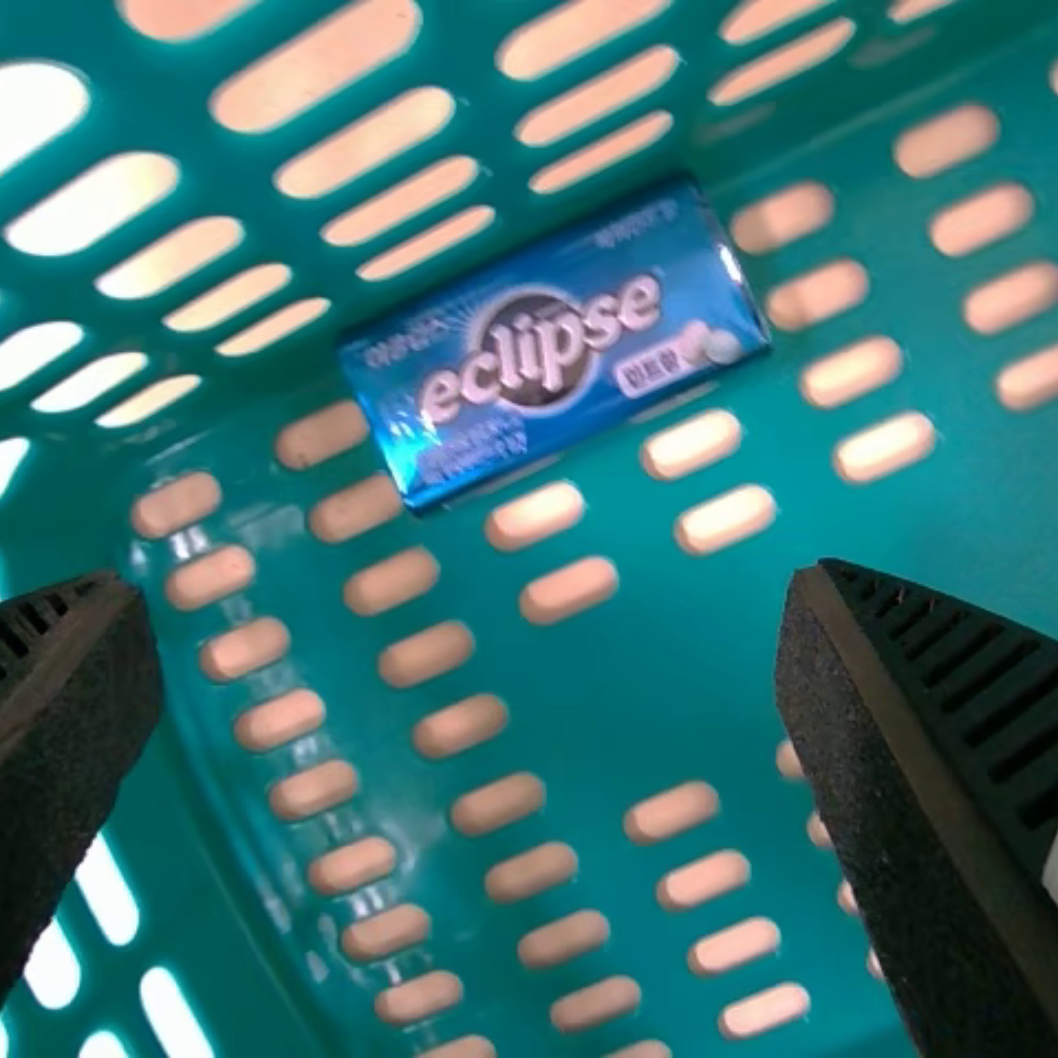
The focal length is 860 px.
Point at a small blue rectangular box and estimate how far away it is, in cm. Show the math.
Position in the image: (613, 314)
Edge pixels: (373, 429), (733, 258)
Span in pixels = sqrt((733 - 373)^2 + (429 - 258)^2) = 399 px
True span: about 7.6 cm
Depth = focal length * true span / span in pixels = 860 * 7.6 / 399 = 16.4 cm
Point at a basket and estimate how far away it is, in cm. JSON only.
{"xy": [468, 794], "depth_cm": 19.5}
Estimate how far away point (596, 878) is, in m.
0.196
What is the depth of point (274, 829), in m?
0.197
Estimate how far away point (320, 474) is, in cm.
19.0
